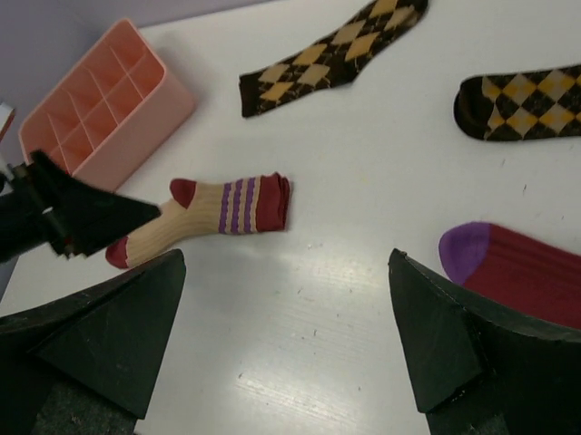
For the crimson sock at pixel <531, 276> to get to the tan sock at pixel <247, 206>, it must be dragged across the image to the left.
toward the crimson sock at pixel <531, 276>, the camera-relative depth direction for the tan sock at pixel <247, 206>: closer
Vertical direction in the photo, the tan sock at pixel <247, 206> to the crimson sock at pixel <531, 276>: down.
